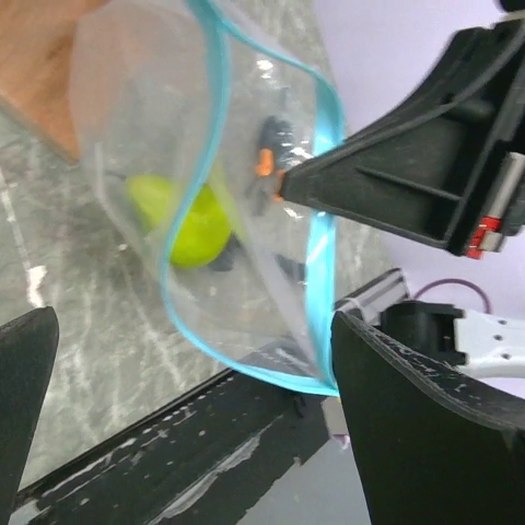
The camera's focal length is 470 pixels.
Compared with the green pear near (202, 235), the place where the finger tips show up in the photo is lower.
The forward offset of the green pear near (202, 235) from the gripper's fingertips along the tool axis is 6.6in.
